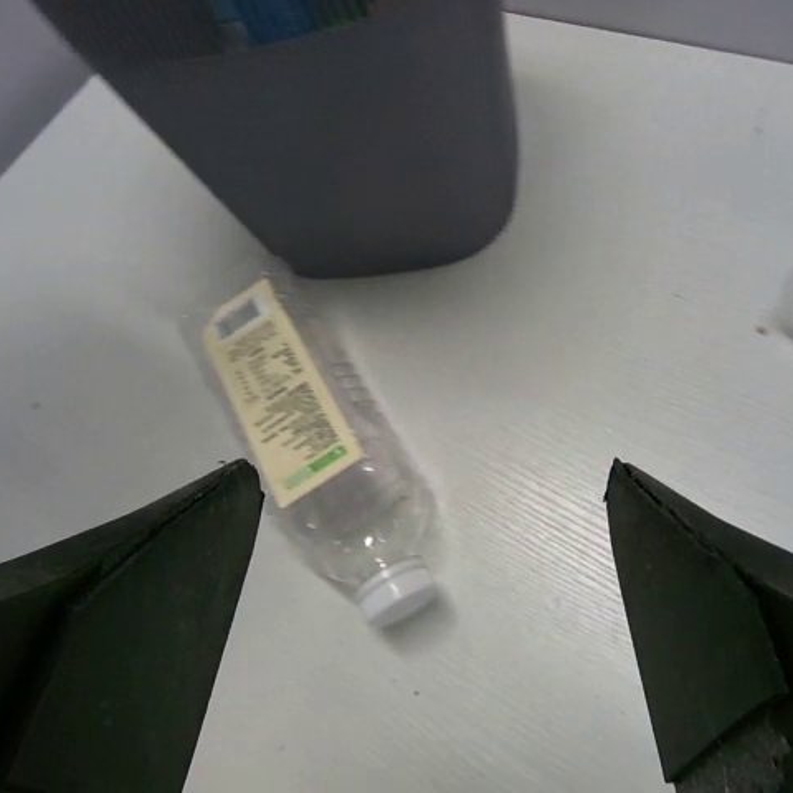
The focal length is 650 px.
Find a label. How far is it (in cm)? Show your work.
Pixel: (296, 428)
Opposite edges: (237, 414), (316, 370)
Size in pixels = √((316 - 237)² + (414 - 370)²) = 90 px
Actual size ≈ 5.0 cm
Distance = focal length · actual size / size in pixels = 650 · 5.0 / 90 = 36.1 cm
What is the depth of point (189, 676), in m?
0.112
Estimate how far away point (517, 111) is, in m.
0.510
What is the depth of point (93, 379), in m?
0.500
